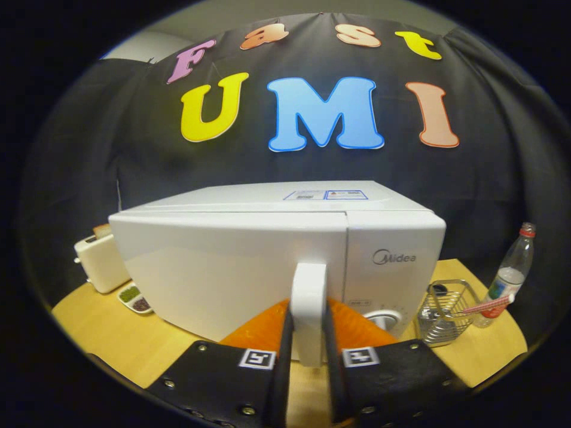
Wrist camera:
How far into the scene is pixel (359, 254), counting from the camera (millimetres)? ~114 millimetres.
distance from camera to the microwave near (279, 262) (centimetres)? ~13.0 centimetres.
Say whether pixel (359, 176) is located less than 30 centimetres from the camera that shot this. No.
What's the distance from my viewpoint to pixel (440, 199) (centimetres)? ~46.6 centimetres.
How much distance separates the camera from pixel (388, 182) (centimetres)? ~51.6 centimetres.
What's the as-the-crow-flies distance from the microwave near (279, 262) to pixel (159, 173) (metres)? ~0.806 metres.
